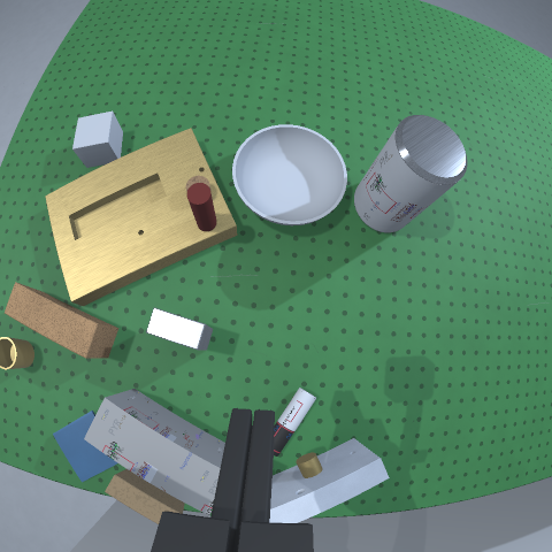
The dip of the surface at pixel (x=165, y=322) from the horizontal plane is 0 deg.
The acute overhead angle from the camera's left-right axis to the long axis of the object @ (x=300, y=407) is 57 deg.
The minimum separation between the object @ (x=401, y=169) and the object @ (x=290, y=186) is 1.6 cm.
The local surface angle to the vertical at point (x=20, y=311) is 90 deg.
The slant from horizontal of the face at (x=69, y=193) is 0 deg.
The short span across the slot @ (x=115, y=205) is 2.9 cm.
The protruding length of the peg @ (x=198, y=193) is 6.0 cm.
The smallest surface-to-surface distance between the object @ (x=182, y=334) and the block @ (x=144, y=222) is 4.5 cm.
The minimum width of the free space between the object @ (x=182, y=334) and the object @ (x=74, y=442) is 10.6 cm.
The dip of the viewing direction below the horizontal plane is 77 deg.
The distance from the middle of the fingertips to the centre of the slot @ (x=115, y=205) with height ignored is 20.7 cm.
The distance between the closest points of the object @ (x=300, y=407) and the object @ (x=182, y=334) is 8.9 cm.
